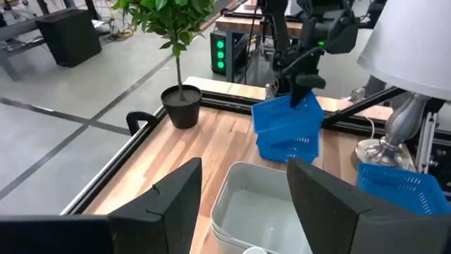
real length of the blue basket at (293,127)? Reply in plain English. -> At full length, the blue basket at (293,127) measures close to 6.1 inches.
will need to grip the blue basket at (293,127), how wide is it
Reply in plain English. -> A grasp on the blue basket at (293,127) requires a jaw opening of about 4.0 inches.
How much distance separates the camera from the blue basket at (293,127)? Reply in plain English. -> The blue basket at (293,127) lies at roughly 19.8 inches from the camera.
